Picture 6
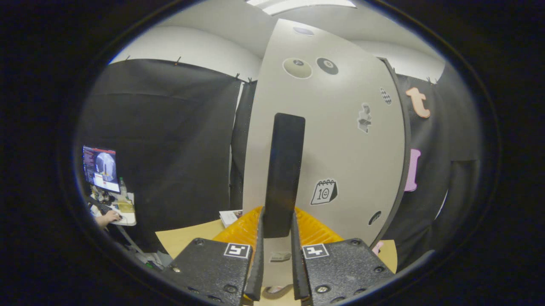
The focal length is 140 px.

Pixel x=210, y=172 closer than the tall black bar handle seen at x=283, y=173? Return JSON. {"answer": false}
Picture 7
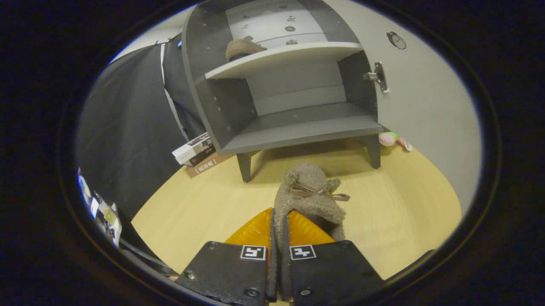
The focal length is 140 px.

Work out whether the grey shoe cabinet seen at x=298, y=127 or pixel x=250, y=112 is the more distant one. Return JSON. {"answer": "pixel x=250, y=112"}
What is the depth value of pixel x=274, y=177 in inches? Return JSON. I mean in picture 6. {"answer_in": 4.9}
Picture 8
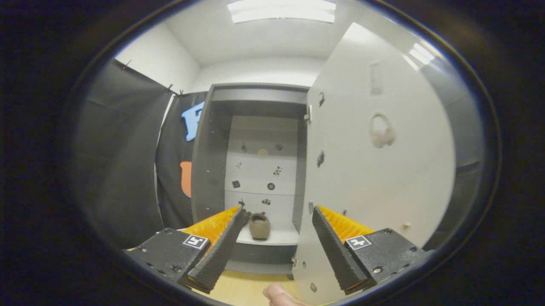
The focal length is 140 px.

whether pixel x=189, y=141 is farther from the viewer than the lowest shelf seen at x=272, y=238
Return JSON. {"answer": true}
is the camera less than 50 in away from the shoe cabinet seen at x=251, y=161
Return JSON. {"answer": true}
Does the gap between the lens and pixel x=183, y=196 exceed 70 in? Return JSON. {"answer": false}
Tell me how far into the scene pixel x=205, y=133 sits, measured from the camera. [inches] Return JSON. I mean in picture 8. {"answer_in": 16.8}
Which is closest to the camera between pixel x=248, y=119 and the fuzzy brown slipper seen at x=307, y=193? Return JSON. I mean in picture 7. {"answer": "fuzzy brown slipper seen at x=307, y=193"}
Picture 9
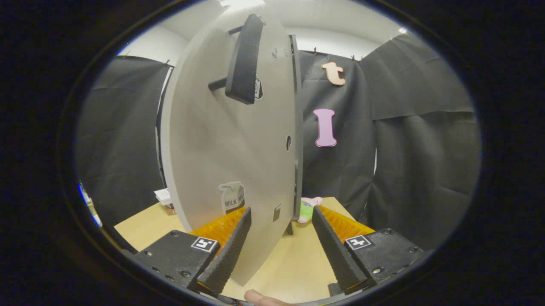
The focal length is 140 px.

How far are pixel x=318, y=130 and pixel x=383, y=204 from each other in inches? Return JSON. {"answer_in": 32.1}
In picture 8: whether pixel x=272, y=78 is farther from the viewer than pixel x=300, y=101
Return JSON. {"answer": true}
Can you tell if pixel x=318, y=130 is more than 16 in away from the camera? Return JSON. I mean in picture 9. {"answer": true}
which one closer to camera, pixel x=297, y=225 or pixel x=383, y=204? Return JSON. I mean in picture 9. {"answer": "pixel x=297, y=225"}
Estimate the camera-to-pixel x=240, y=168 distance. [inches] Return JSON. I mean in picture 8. {"answer_in": 25.4}
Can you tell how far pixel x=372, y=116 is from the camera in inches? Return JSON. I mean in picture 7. {"answer_in": 9.2}
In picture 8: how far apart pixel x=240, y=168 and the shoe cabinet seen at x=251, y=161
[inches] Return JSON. {"answer_in": 2.6}
